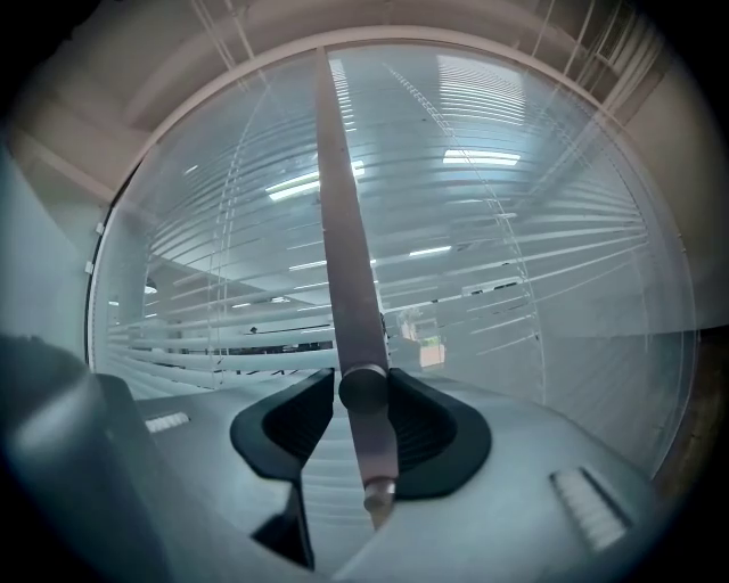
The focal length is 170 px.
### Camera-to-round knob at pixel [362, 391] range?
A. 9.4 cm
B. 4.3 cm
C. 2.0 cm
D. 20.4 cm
A.

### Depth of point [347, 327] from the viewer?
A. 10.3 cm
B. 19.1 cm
A.

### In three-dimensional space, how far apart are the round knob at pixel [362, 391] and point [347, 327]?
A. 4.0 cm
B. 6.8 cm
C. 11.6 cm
A.

